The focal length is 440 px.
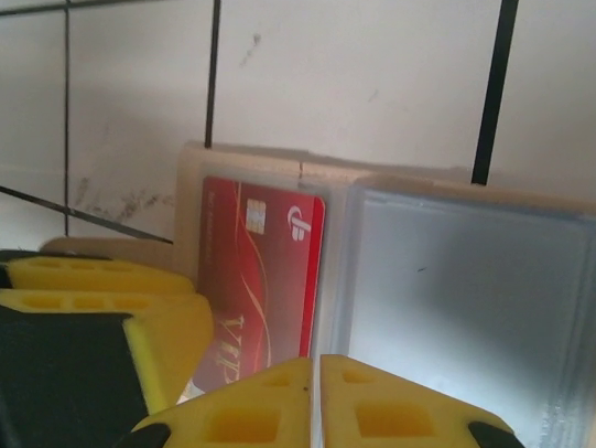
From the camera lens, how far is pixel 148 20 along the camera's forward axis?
0.177 meters

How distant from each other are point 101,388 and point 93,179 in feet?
0.408

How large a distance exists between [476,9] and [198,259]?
124 millimetres

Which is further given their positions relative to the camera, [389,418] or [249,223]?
[249,223]

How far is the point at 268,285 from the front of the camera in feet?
0.487

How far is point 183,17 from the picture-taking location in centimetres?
16.5

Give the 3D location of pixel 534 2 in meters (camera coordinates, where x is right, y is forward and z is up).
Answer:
(0.056, 0.101, 0.053)

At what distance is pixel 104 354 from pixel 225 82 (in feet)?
0.324

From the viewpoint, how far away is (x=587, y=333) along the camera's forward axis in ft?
0.319

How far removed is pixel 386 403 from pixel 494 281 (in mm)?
52

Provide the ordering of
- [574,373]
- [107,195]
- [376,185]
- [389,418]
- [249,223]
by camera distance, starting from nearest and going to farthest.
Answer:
1. [389,418]
2. [574,373]
3. [376,185]
4. [249,223]
5. [107,195]

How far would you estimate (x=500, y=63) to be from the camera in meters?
0.106

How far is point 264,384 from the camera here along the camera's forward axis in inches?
3.04

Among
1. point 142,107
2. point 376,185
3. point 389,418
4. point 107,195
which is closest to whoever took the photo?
point 389,418

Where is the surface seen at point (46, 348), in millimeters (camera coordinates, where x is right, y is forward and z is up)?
(-61, 107, -30)

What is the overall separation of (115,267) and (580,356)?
0.152 meters

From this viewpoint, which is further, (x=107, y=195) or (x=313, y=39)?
(x=107, y=195)

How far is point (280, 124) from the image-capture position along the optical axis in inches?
5.74

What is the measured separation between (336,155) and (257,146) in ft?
0.104

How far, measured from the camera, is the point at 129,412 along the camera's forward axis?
120mm

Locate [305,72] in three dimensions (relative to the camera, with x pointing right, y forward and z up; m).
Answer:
(0.003, 0.138, 0.048)

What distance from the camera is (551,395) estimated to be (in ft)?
0.337
